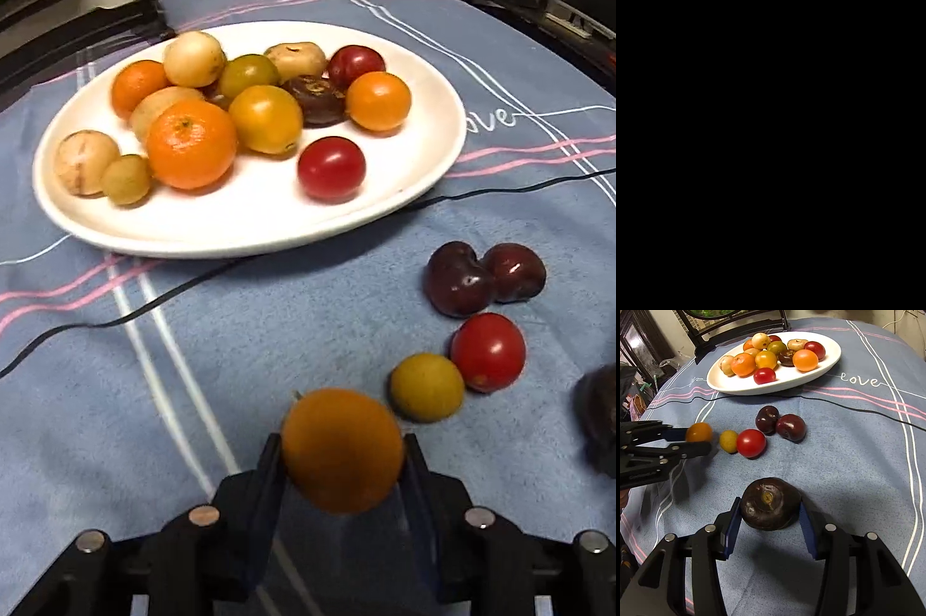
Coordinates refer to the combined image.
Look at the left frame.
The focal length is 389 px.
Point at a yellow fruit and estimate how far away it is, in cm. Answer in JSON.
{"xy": [426, 386], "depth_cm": 13.4}
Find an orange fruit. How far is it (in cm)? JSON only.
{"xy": [342, 448], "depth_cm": 10.0}
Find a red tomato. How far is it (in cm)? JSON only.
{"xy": [488, 352], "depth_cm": 13.7}
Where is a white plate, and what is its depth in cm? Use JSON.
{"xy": [240, 228], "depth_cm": 16.9}
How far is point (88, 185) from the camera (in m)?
0.155
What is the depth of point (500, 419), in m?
0.150
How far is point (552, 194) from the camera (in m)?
0.208
